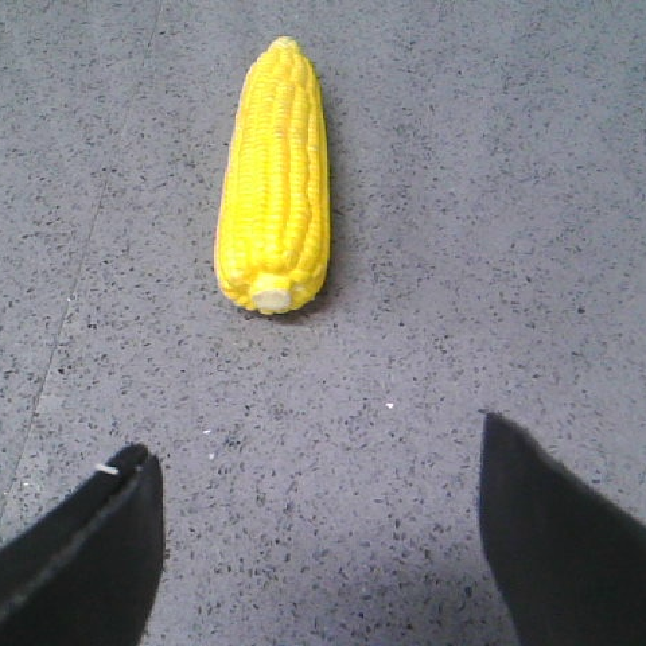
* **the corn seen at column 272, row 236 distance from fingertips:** 17.1 cm
